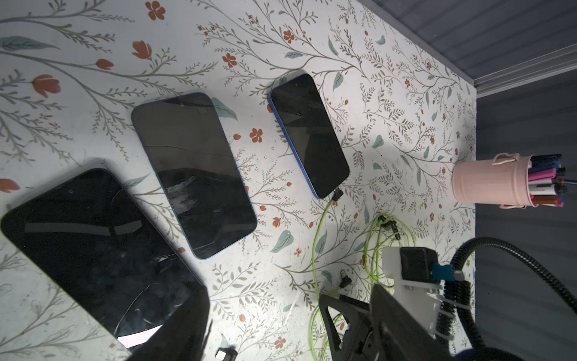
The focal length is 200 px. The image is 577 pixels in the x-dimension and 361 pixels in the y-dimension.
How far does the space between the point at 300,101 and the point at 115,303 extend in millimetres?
264

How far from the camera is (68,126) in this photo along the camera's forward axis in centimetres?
16.2

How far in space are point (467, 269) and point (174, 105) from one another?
26.92 inches

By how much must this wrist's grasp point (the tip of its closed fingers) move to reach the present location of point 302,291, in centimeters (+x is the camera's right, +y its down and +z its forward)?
(1.9, 8.5, 16.9)

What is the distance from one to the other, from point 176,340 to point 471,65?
2.420 feet

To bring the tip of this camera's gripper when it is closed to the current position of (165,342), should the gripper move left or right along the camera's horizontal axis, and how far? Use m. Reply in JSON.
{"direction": "left", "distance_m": 0.039}

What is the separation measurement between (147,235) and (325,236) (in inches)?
8.17

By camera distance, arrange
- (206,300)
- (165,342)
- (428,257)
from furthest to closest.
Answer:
(428,257)
(206,300)
(165,342)

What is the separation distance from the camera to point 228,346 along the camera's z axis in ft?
0.717

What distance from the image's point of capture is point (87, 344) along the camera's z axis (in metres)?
0.163

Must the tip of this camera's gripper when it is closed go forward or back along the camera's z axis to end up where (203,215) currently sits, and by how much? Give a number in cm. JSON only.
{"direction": "forward", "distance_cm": 10.8}

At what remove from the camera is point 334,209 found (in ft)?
0.965

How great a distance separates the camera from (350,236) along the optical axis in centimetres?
30.8

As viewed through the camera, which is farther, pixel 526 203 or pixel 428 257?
pixel 526 203

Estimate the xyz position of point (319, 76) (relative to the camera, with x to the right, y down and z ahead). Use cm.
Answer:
(4.5, -13.8, 28.7)

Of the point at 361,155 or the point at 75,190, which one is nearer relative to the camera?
the point at 75,190

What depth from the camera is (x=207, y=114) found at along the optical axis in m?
0.207

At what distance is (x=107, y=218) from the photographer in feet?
0.547

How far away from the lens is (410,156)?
388 mm

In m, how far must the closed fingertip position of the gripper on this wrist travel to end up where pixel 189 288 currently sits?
0.148

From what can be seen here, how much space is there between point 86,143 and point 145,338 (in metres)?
0.165

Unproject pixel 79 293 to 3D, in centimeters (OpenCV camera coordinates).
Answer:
(-16.2, 8.2, 15.7)

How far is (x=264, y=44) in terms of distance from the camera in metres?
0.247

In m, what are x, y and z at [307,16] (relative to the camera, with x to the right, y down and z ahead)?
(0.027, -0.211, 0.278)

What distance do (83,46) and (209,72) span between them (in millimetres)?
98

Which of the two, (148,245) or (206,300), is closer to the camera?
(206,300)

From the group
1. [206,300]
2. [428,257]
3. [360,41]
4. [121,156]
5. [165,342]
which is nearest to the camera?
[165,342]
